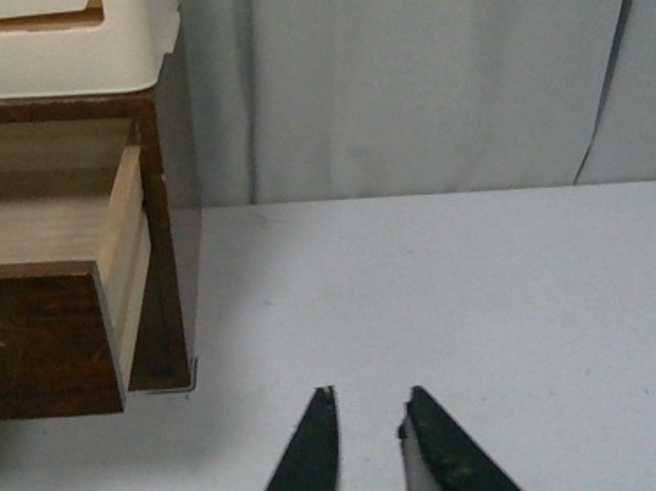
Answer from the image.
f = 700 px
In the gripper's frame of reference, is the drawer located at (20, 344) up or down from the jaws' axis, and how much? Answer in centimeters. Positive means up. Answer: -10.9
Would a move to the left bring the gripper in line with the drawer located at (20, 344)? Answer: Yes.
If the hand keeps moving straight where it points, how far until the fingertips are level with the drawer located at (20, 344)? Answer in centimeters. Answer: 15.1
